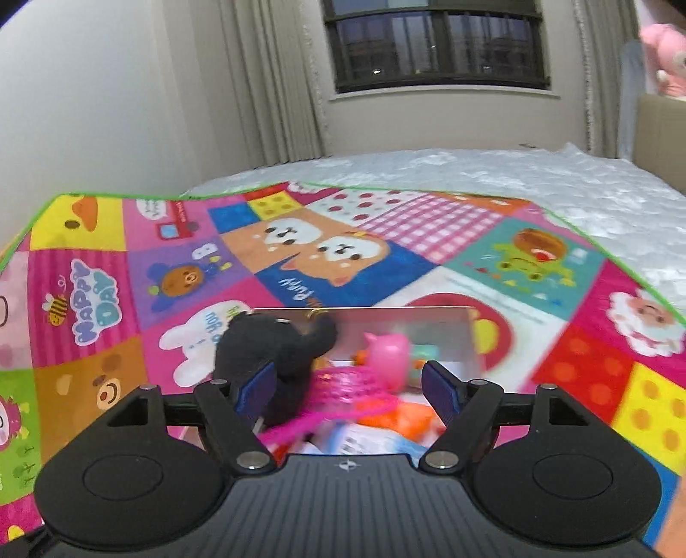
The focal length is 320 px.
Please report how much more distance separates the camera from the surface at [321, 104] than from the surface at [399, 276]. I need it in centimeters. Tell me briefly.
The surface at [321, 104] is farther by 131 centimetres.

So how far is the surface at [399, 276] from the surface at [536, 143] in centimeters? Tell me briefly.
approx 187 centimetres

How far from the camera would you say the surface at [497, 145] is in centimeters? Tell me briefly.
Around 168 centimetres.

